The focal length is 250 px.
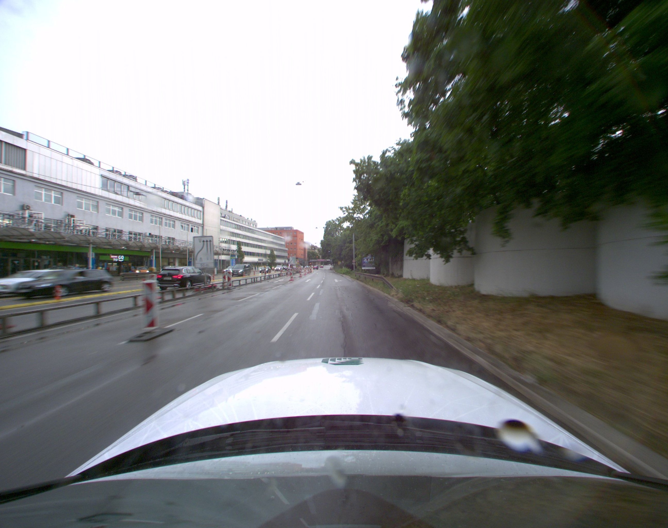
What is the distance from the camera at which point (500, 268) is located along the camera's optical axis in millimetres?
7996

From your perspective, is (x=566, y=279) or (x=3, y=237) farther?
(x=3, y=237)

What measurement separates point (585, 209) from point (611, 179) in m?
0.62

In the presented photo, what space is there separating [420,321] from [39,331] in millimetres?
9650

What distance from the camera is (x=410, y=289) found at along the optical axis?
12.3 m

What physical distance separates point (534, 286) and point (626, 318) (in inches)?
116

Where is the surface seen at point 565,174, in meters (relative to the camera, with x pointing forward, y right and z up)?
(4.27, 3.88, 1.48)

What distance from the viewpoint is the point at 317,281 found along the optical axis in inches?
917

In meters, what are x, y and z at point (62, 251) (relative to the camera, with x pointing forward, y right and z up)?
(34.30, -37.95, 1.48)

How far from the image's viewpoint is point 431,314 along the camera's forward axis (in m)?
6.91

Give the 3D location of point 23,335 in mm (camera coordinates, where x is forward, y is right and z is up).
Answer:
(5910, -7446, -1692)

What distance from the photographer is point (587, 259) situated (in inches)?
250

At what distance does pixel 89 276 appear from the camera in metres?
15.4

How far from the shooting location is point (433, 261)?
43.8 ft

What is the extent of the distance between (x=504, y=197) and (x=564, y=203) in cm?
118

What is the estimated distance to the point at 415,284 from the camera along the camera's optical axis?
1390 centimetres

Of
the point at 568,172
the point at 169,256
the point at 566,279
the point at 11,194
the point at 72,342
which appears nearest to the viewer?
the point at 568,172

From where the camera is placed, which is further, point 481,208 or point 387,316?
point 481,208

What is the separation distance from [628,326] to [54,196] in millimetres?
52784

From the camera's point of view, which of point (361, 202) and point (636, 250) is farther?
point (361, 202)

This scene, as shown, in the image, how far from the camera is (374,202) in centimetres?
1040

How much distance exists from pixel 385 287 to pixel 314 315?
23.0ft

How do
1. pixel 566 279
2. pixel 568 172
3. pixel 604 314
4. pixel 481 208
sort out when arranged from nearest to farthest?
pixel 568 172 < pixel 604 314 < pixel 566 279 < pixel 481 208
